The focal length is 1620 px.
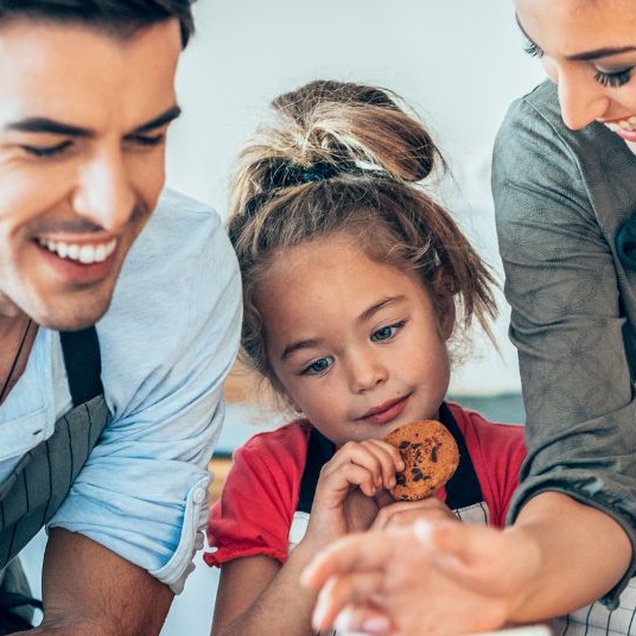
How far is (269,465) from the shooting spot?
1.97 meters

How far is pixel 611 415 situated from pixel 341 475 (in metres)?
0.36

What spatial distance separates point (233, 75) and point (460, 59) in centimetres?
46

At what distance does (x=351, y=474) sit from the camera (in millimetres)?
1844

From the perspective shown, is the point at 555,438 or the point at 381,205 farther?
the point at 381,205

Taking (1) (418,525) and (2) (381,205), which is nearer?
(1) (418,525)

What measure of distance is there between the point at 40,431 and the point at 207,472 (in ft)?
0.70

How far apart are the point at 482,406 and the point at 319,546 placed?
1.41m

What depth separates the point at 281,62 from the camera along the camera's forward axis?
327cm

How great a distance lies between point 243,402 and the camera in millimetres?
2913

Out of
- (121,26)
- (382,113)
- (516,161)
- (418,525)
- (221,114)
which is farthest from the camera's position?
(221,114)

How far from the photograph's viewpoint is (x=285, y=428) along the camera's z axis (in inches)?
79.7

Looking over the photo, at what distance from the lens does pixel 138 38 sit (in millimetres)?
1442

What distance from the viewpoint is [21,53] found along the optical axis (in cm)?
141

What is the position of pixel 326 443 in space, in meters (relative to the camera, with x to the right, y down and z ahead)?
(0.01, 0.16, 2.01)

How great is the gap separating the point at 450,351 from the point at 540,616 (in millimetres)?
827

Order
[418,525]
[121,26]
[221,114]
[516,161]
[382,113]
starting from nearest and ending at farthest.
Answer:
[418,525] < [121,26] < [516,161] < [382,113] < [221,114]

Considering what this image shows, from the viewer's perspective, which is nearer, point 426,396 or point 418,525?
point 418,525

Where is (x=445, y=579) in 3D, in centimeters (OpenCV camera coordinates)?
(10, 21, 129)

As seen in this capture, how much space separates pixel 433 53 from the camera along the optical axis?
3.31 meters

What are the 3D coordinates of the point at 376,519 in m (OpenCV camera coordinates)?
(0.07, 0.24, 1.89)

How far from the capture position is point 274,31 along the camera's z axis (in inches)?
129

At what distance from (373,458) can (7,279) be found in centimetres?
53
